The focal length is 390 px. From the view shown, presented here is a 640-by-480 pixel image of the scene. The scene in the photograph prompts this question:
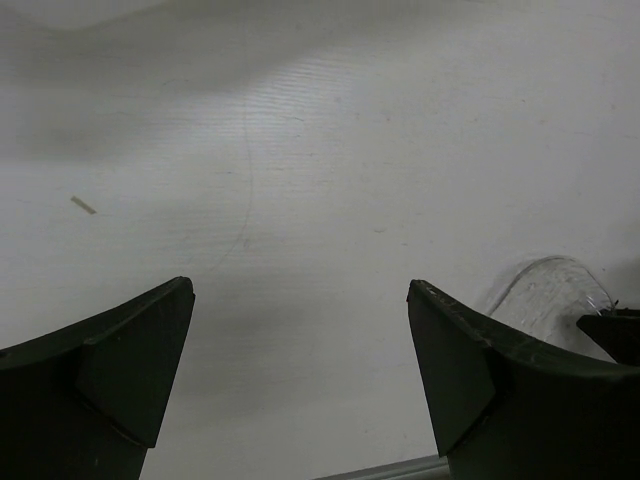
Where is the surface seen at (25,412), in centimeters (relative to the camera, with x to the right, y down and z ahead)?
(-4.8, 2.8, 6.6)

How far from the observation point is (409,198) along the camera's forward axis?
1.005ft

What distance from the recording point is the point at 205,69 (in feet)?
0.833

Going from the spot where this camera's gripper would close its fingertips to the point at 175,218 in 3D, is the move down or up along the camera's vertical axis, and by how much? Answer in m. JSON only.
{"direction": "up", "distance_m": 0.034}

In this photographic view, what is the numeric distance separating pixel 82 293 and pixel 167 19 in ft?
0.605

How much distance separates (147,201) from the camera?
0.847ft

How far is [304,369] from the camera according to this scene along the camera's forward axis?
307 millimetres

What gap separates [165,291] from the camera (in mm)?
126

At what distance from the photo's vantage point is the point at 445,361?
4.22 inches

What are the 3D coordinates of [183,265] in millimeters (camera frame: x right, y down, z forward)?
(-89, 15, 271)

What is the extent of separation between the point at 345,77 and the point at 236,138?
0.089m

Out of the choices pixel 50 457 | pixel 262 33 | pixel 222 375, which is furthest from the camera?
pixel 222 375

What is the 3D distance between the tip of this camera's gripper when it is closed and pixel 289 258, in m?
0.141

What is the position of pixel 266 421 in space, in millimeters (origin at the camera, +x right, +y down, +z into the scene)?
(-36, 139, 307)

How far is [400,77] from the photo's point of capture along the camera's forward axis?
11.35 inches

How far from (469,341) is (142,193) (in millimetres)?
229

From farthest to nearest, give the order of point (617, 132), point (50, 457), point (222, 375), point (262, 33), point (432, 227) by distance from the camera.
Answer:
point (617, 132), point (432, 227), point (222, 375), point (262, 33), point (50, 457)

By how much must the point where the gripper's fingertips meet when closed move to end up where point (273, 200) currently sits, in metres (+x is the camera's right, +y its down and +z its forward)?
(-0.022, -0.047, 0.130)

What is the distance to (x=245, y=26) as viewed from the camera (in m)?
0.256

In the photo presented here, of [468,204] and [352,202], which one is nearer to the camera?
[352,202]

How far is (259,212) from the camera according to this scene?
10.96 inches

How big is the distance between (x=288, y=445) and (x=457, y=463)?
0.810 feet

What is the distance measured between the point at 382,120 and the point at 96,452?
0.265m

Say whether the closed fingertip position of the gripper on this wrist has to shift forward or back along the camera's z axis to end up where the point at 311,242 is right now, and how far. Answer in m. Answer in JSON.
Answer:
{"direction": "forward", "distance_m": 0.142}

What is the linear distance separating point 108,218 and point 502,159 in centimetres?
30.2

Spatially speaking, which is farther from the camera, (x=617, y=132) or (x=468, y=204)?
(x=617, y=132)

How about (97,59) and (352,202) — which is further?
(352,202)
